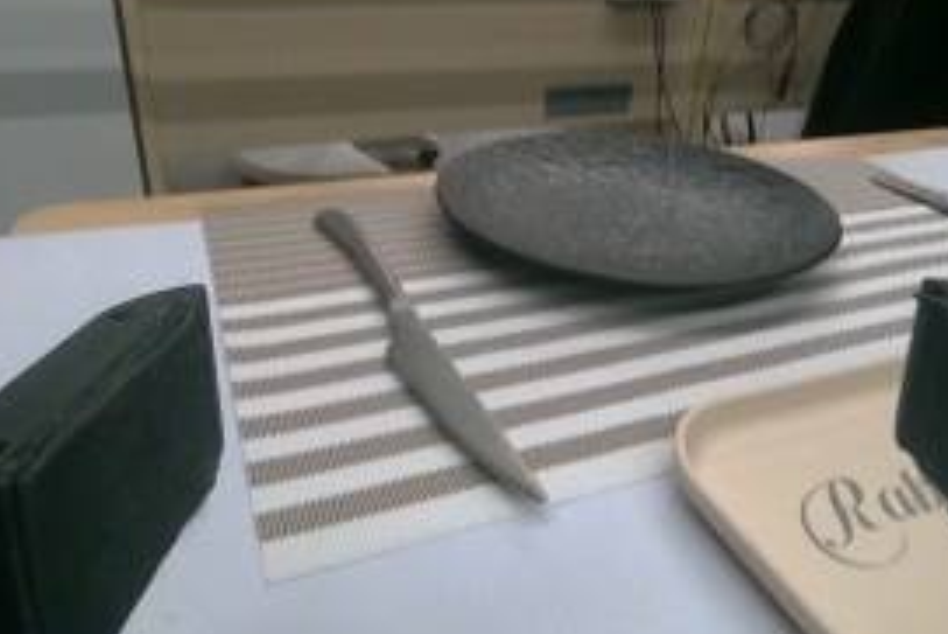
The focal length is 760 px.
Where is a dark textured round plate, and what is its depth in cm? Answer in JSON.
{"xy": [624, 208], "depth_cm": 42.1}
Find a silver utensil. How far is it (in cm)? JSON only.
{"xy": [425, 369], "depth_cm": 27.6}
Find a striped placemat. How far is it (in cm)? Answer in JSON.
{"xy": [589, 359], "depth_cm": 29.5}
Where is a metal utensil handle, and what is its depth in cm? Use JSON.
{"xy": [337, 225], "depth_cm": 38.6}
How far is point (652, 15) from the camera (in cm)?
158.5
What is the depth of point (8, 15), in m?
1.148
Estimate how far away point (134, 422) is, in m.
0.073
